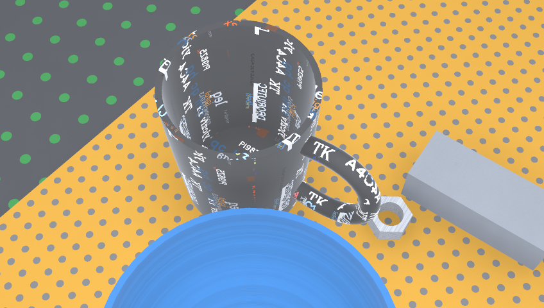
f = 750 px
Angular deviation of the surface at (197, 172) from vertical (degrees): 3
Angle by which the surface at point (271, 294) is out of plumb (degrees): 41
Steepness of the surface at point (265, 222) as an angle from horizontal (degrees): 87
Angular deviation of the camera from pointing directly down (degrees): 29
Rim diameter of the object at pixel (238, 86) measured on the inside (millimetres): 66
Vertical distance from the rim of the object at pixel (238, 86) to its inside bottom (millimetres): 80
